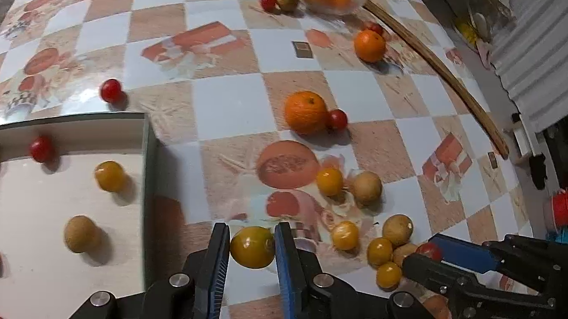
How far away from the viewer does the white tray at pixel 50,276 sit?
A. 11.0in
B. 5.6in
B.
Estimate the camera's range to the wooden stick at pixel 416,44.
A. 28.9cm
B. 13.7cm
A.
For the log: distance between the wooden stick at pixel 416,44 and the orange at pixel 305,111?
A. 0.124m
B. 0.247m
B.
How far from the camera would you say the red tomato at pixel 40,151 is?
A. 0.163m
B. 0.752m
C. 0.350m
A.
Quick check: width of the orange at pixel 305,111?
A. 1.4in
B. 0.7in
A.
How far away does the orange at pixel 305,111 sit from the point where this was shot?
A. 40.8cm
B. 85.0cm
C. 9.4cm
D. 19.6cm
D.
